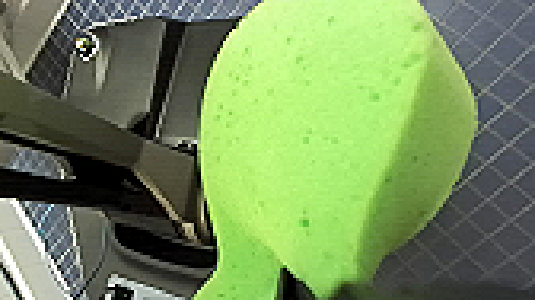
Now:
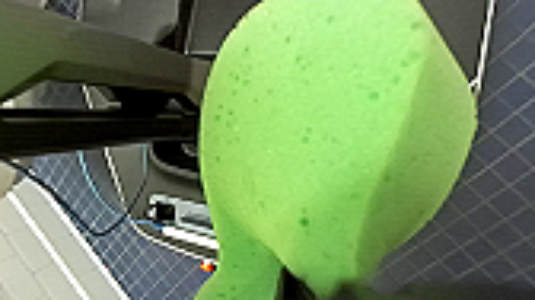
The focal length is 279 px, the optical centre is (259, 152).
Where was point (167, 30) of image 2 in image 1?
[138, 117]
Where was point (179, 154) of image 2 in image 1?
[141, 235]
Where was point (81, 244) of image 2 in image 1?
out of view
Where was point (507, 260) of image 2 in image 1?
out of view
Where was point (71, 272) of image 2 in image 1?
out of view
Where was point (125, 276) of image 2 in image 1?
out of view
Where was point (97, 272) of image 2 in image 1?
out of view
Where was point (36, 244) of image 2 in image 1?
out of view
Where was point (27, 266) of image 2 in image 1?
out of view
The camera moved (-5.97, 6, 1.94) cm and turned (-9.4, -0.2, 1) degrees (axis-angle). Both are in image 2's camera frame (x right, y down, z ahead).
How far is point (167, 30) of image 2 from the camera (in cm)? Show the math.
Match in image 1: (138, 117)
Lens distortion: small
Without the rotation = (138, 117) rotated by (9.4, 0.2, -1) degrees = (134, 71)
Parallax in y = 71 - 30 = 41 px
Pixels from centre = 71 - 152 = -81 px
Depth = (focal length * move down - pixels from centre * move ahead) / parallax = (279 * 6 - (-81) * 1.94) / 41 = (1674 - (-157.14)) / 41 = 1831.14 / 41 = 44.7 cm
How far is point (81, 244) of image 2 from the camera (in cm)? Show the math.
Match in image 1: out of view, so can't triangulate
Depth ≈ 101.1 cm
